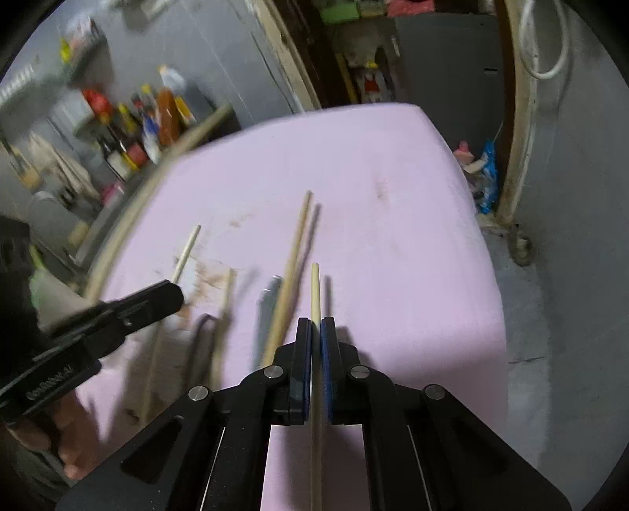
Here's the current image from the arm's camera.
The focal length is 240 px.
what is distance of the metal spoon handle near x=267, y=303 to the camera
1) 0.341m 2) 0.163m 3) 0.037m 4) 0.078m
2)
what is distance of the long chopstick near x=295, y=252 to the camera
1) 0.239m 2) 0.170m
2)
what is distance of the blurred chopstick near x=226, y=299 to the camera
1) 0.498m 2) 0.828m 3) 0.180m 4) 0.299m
3)
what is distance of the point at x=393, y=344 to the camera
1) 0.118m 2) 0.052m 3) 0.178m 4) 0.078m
1)
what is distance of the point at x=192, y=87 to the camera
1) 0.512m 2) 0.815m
1)
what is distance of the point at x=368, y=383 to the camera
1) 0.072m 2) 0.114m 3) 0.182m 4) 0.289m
1)
